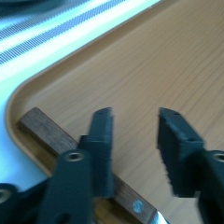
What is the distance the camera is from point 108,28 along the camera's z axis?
0.211m

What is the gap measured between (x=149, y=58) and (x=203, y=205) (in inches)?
5.97

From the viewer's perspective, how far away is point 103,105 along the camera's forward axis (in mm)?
156

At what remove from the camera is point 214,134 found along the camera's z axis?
0.536 ft

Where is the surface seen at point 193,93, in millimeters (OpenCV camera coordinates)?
(75, -17, 183)

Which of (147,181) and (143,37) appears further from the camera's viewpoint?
(143,37)

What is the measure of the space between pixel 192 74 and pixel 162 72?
0.032m

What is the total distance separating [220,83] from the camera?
0.646 feet

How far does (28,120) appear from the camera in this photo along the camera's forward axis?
0.130 m

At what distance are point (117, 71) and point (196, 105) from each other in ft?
0.249

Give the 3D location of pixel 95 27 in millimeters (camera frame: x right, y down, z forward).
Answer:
(-16, -86, 207)

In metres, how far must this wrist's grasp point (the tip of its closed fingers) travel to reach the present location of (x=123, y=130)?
0.037

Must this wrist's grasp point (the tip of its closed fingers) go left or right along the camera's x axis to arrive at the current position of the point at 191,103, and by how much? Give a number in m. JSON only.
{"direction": "right", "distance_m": 0.057}

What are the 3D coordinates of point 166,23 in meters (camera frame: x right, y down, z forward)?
(0.062, -0.101, 0.229)

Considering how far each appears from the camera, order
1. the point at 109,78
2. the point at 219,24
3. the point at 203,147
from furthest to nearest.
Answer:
the point at 219,24 → the point at 109,78 → the point at 203,147

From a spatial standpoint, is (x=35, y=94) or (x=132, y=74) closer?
(x=35, y=94)

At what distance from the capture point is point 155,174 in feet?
0.449

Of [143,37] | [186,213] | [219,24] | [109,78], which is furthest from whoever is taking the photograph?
[219,24]

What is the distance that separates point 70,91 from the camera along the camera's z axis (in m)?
0.156

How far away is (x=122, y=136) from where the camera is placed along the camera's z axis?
14.6 cm

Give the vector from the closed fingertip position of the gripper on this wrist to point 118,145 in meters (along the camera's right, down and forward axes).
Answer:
(-0.009, 0.016, 0.029)

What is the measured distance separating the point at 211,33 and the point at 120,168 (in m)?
0.204

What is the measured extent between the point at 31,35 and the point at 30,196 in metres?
0.161

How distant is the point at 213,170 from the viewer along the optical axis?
0.061 m

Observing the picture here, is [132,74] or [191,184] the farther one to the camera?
[132,74]

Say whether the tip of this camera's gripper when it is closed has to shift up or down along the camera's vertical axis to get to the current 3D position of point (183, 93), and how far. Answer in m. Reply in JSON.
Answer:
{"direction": "up", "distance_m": 0.025}

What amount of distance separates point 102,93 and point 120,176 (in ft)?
0.218
